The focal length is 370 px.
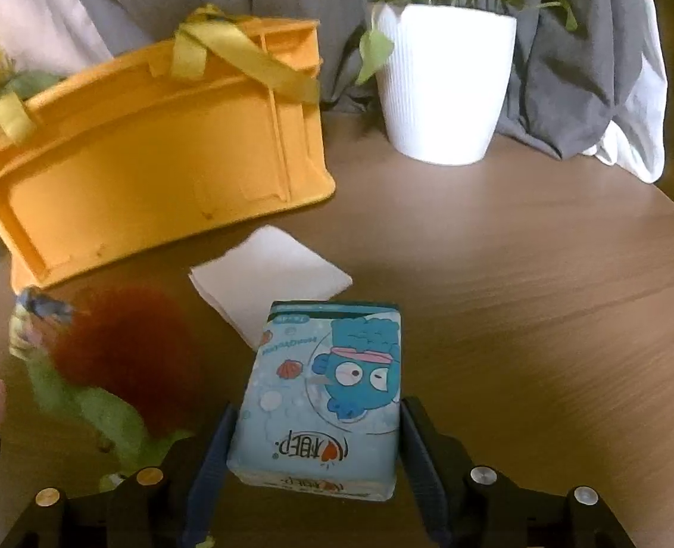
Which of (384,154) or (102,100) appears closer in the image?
(102,100)

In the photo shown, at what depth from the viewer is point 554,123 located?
1.131 ft

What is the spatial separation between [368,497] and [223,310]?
142 mm

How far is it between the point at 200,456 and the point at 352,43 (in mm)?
429

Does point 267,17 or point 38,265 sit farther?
point 267,17

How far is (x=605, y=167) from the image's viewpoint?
0.353 metres

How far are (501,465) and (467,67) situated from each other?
0.282 m

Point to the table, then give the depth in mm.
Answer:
(547,315), 198 mm

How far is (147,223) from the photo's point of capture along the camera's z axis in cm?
24.8

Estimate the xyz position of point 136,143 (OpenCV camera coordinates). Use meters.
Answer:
(-0.128, -0.088, 0.203)

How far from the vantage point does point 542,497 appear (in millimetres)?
65

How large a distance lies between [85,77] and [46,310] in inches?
5.71

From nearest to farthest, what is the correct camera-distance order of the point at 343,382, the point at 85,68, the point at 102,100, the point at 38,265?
the point at 343,382 < the point at 102,100 < the point at 38,265 < the point at 85,68

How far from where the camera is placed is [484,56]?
24.7 centimetres

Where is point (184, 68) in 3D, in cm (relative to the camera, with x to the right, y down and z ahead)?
(-8.2, -11.7, 17.0)

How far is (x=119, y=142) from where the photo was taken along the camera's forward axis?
7.75 inches

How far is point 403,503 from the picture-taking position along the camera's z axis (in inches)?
5.11

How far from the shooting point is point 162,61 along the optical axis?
0.167m
